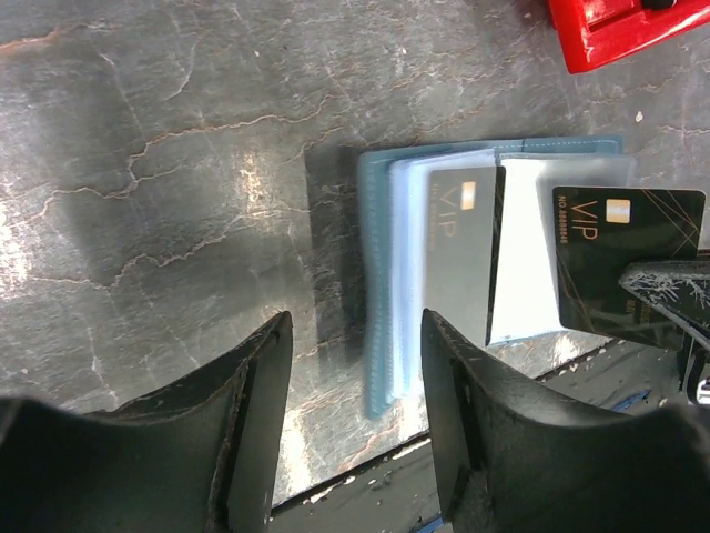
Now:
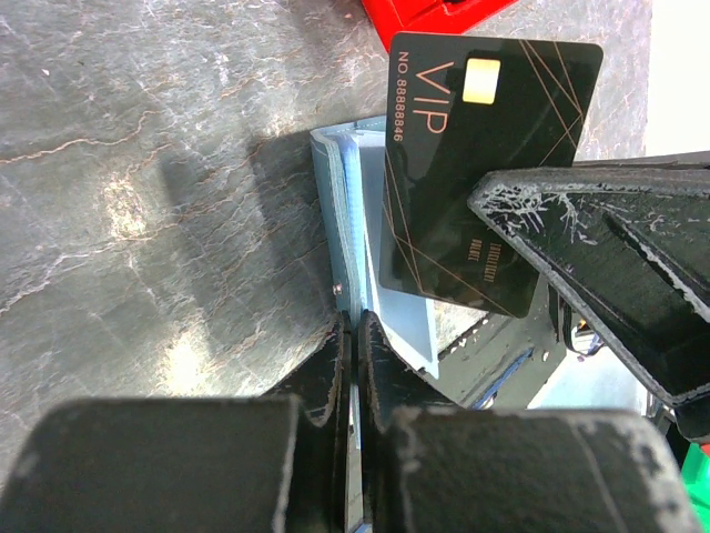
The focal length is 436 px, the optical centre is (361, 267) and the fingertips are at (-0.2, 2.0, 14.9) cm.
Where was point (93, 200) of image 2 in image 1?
[271, 170]
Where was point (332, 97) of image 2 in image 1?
[495, 97]
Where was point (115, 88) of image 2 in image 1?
[307, 71]
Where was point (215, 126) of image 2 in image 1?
[383, 114]
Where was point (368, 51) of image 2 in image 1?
[540, 53]
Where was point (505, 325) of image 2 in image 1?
[623, 360]
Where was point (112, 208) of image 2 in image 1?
[285, 179]
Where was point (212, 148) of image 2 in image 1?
[376, 135]
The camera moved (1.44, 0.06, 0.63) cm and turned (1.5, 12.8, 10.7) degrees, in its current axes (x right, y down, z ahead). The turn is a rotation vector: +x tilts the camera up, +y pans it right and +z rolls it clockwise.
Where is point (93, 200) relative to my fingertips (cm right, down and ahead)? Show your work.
Same point in image 1: (271, 170)
Lens distortion: small
With the camera's turn undone = (271, 170) rotated by (-1.5, -12.8, -10.7) degrees = (147, 204)
Shift in x = 147 − 93 = 54 px
Pixels from centre = 147 − 361 = -214 px
Depth = (focal length × move right − pixels from centre × move ahead) ÷ shift = (436 × 1.44 − (-214) × 0.63) ÷ 54 = (627.84 − (-134.82)) ÷ 54 = 762.66 ÷ 54 = 14.1 cm
Right of the camera = (x − centre x) × depth ÷ focal length = (93 − 361) × 14.1 ÷ 436 = -8.7 cm
Down from the camera = (y − centre y) × depth ÷ focal length = (200 − 267) × 14.1 ÷ 436 = -2.2 cm
Offset = (right, down, depth) − fingertips = (-8.7, -2.2, 14.1) − (-0.2, 2.0, 14.9) = (-8.5, -4.2, -0.8) cm
If I closed now, would that point be between the fingertips? no
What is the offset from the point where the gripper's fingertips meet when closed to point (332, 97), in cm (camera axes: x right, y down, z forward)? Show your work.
Same point in image 1: (495, 97)
Lens distortion: small
With the camera's turn undone = (495, 97) rotated by (-1.5, -12.8, -10.7) degrees = (363, 103)
Shift in x = 363 − 332 = 31 px
Pixels from centre = 363 − 361 = 2 px
Depth = (focal length × move right − pixels from centre × move ahead) ÷ shift = (436 × 1.44 − 2 × 0.63) ÷ 31 = (627.84 − 1.26) ÷ 31 = 626.58 ÷ 31 = 20.2 cm
Right of the camera = (x − centre x) × depth ÷ focal length = (332 − 361) × 20.2 ÷ 436 = -1.3 cm
Down from the camera = (y − centre y) × depth ÷ focal length = (97 − 267) × 20.2 ÷ 436 = -7.9 cm
Offset = (right, down, depth) − fingertips = (-1.3, -7.9, 20.2) − (-0.2, 2.0, 14.9) = (-1.1, -9.9, 5.3) cm
If I closed now, would that point be between the fingertips? no
